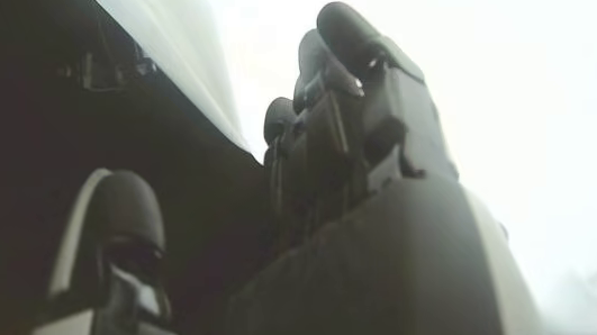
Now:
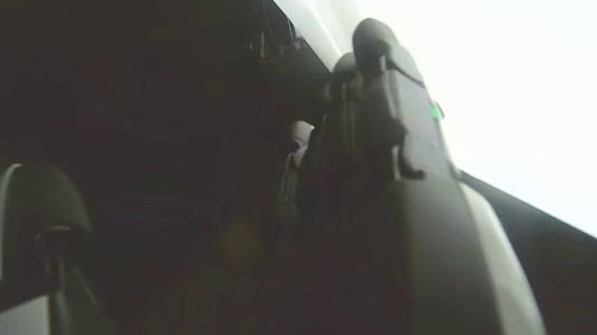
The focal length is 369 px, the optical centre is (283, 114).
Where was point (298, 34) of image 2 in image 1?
[145, 54]
